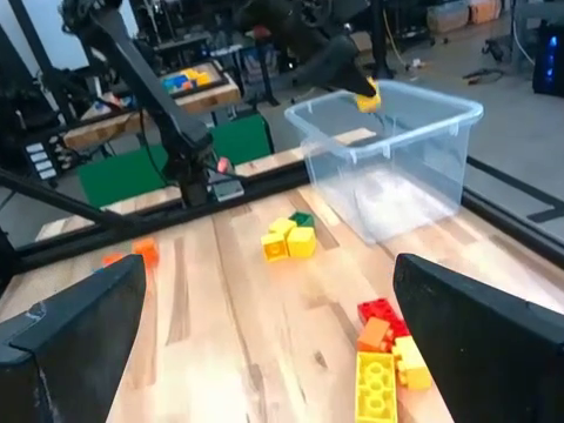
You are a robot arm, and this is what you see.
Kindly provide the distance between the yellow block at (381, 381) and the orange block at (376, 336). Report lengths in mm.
39mm

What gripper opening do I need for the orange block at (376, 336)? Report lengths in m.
0.028m

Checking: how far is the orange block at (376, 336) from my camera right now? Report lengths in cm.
35.2cm

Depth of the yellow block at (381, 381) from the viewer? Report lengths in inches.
12.9in

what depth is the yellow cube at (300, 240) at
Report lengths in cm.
51.9cm

